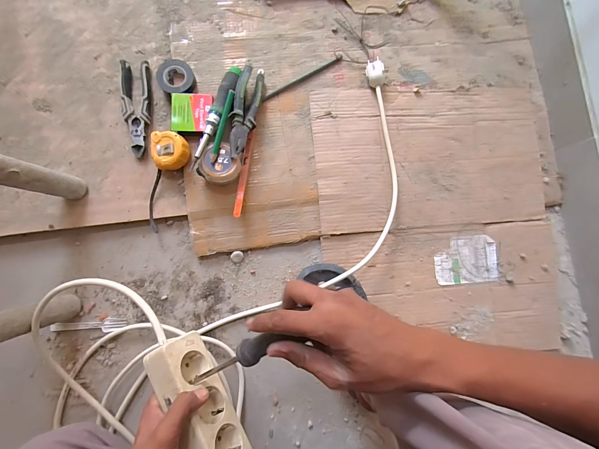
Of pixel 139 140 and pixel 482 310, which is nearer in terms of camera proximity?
pixel 139 140

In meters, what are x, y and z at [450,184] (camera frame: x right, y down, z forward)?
(0.317, -0.084, 0.596)

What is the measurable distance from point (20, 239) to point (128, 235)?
18.8 cm

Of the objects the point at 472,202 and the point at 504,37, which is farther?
the point at 504,37

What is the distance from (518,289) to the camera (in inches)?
23.64

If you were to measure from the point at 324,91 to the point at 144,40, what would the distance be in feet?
1.218

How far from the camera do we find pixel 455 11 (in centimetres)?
63.9

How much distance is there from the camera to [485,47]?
64.9 cm

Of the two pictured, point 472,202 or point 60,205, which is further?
point 472,202

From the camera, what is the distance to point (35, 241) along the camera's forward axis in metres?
0.523

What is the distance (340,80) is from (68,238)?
0.612 metres

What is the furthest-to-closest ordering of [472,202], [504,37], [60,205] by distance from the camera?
[504,37], [472,202], [60,205]

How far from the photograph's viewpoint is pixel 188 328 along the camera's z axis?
1.752 feet

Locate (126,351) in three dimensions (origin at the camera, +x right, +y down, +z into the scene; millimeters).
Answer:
(-316, 233, 519)

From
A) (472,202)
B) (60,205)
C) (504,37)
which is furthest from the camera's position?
(504,37)

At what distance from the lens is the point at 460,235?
0.599 meters

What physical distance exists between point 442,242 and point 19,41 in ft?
3.009

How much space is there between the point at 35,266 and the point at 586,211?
1.103 meters

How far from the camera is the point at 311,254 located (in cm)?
57.5

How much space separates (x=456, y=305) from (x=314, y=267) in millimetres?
313

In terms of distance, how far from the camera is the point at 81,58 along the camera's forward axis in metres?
0.547

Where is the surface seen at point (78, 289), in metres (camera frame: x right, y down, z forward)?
(-0.406, 0.119, 0.522)

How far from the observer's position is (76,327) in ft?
1.676
